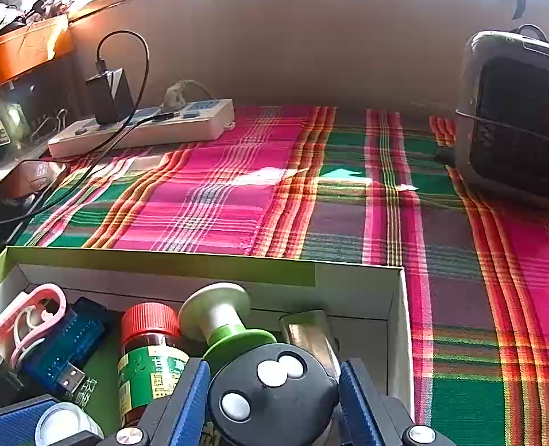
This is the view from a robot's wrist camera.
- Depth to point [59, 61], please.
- 50.4 cm.
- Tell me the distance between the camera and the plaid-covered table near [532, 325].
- 14.8 cm.
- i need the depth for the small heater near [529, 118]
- 20.2 cm.
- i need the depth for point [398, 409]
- 8.3 cm.
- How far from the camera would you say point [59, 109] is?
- 54.6 cm.
